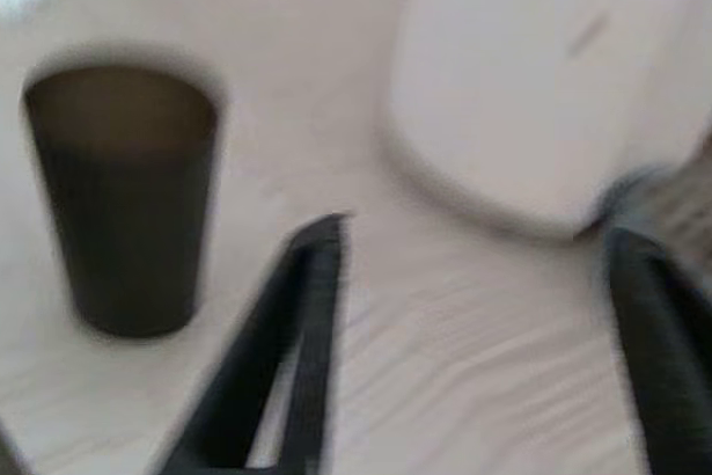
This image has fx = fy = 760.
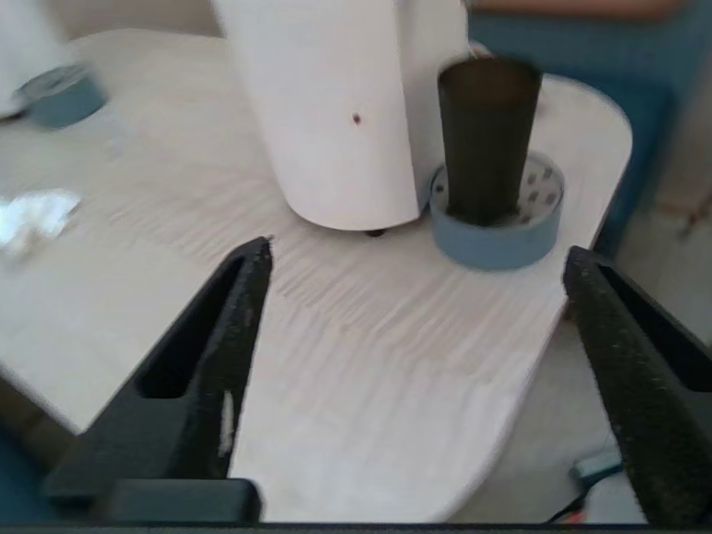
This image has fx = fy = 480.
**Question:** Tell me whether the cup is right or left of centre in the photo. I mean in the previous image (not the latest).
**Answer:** left

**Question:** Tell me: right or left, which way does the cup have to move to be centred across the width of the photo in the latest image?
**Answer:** left

